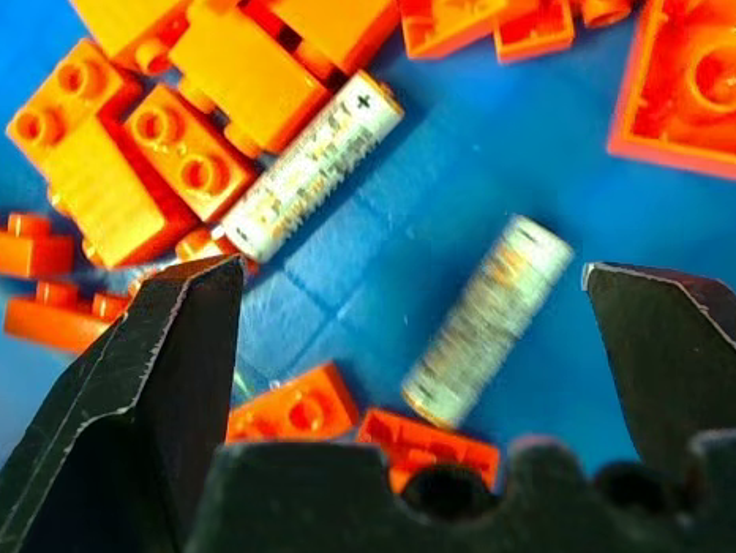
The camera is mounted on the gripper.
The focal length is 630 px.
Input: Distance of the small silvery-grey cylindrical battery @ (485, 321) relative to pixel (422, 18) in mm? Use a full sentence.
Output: Pixel (422, 18) and the small silvery-grey cylindrical battery @ (485, 321) are 65 mm apart.
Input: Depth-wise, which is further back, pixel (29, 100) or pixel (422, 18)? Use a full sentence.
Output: Of pixel (29, 100) and pixel (422, 18), the one sitting further away is pixel (29, 100).
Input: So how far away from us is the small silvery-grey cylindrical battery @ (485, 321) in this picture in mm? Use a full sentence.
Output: The distance between the lens and the small silvery-grey cylindrical battery @ (485, 321) is 132 mm.
